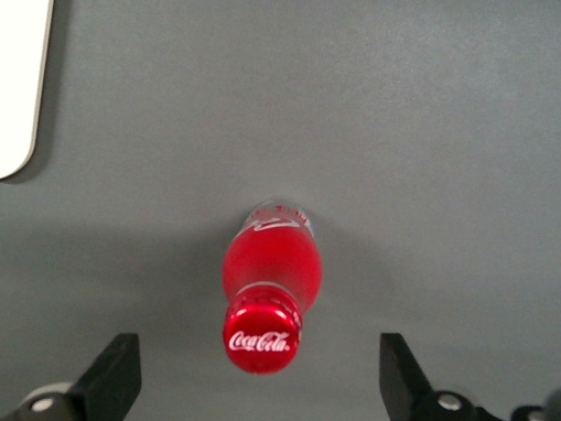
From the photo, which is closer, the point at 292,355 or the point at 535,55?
the point at 292,355

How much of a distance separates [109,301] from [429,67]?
294mm

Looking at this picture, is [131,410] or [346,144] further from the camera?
[131,410]

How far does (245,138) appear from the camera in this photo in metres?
0.31

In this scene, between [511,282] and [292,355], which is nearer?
[292,355]

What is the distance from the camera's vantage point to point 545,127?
0.994ft

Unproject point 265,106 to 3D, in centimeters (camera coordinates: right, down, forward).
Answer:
(-1.1, -7.6, 30.5)

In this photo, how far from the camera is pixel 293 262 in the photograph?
0.581 ft

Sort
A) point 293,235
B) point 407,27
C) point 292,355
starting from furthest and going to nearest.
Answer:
1. point 407,27
2. point 293,235
3. point 292,355

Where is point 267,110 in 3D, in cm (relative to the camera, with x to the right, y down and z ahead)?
(-1.0, -7.2, 30.6)

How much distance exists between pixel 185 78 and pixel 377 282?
206 millimetres

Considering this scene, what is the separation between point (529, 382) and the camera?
32.9 centimetres

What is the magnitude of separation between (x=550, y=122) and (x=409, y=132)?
0.10 meters

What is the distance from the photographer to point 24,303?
0.33m

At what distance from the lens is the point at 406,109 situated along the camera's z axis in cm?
30.4

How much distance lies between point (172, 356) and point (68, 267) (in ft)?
0.34

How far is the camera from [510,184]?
12.17 inches

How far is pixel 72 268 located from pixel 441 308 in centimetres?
28.2

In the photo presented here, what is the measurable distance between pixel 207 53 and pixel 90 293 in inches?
7.91

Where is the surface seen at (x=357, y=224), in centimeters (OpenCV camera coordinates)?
(5.7, 1.0, 31.5)

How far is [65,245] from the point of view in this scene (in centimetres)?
32.1

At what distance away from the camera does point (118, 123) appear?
30.9 centimetres

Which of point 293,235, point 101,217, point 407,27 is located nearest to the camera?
point 293,235
